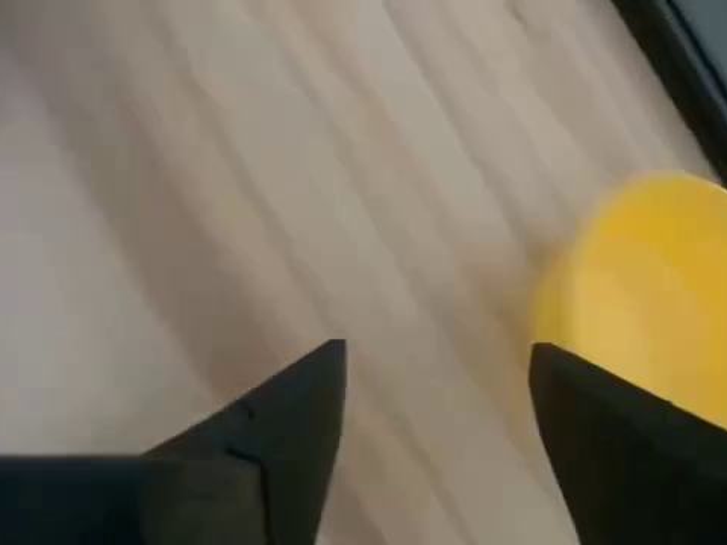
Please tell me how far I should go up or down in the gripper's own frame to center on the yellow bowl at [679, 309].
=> down: 3.6 centimeters
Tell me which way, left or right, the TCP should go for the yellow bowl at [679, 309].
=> right
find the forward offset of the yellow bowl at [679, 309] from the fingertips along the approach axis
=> around 10.5 centimeters
